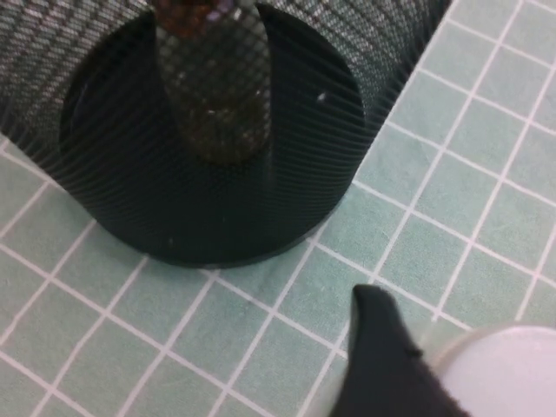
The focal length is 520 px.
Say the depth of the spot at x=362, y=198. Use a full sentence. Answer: The camera is separated from the spot at x=362, y=198 by 31.6 centimetres.
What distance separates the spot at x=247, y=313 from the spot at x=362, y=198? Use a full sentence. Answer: A string stretched from the spot at x=247, y=313 to the spot at x=362, y=198 would measure 9.7 centimetres.
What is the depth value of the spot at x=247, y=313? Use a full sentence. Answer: From the viewpoint of this photo, the spot at x=247, y=313 is 29.4 centimetres away.
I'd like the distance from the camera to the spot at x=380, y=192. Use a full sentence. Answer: The camera is separated from the spot at x=380, y=192 by 31.7 centimetres.
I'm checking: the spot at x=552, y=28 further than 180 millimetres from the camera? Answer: Yes.
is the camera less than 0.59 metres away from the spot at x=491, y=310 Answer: Yes.
